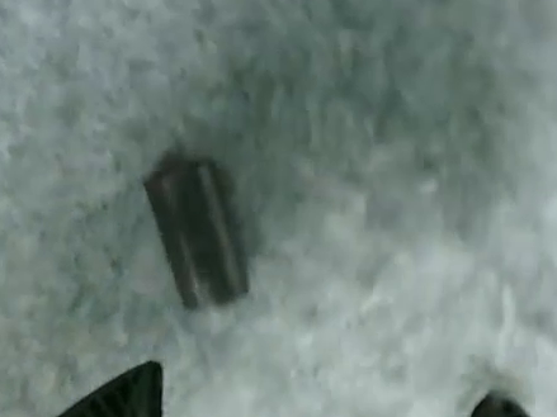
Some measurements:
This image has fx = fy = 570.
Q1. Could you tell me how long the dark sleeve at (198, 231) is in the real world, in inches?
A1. About 1.6 in

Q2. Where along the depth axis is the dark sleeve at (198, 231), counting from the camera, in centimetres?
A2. About 14.1 cm

